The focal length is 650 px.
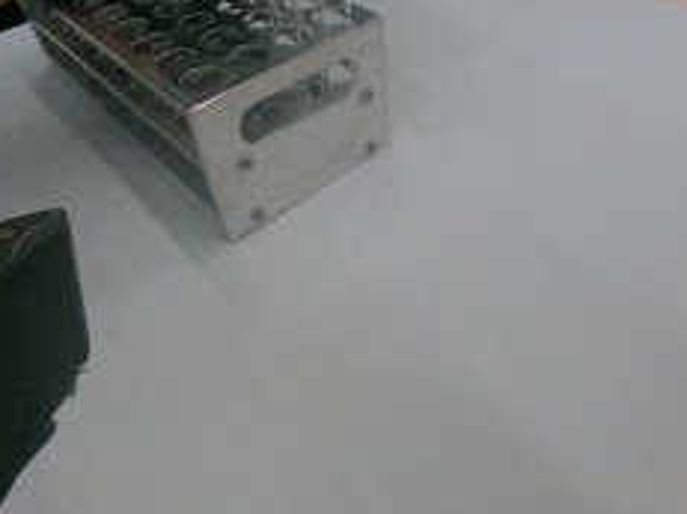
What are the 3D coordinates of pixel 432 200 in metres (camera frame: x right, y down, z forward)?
(0.043, -0.027, 0.307)

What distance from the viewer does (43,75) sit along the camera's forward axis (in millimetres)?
432

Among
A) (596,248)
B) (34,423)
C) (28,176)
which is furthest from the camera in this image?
(28,176)

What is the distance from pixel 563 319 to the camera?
253mm

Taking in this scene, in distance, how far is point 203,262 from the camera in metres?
0.298

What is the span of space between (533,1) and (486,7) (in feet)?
0.106

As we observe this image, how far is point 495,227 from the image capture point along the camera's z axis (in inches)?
11.46

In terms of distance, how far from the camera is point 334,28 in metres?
0.284

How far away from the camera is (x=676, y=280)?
0.258 metres

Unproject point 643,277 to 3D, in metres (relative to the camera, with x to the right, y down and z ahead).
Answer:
(0.123, 0.008, 0.261)

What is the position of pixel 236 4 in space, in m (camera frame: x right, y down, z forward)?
(-0.052, -0.122, 0.308)

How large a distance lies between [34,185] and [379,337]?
21.7 cm

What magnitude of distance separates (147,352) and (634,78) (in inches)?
11.55

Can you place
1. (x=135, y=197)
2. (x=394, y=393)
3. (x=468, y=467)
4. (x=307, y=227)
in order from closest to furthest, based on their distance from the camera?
1. (x=468, y=467)
2. (x=394, y=393)
3. (x=307, y=227)
4. (x=135, y=197)

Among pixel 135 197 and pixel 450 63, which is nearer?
pixel 135 197

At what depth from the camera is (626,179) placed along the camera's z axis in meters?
0.301

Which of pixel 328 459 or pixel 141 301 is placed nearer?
pixel 328 459

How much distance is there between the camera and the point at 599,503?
0.205m

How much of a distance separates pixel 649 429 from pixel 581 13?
0.293 m

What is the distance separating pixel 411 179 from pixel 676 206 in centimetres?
12.1

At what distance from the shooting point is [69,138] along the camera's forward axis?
0.378m

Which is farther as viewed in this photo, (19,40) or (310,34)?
(19,40)

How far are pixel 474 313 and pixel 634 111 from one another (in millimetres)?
160
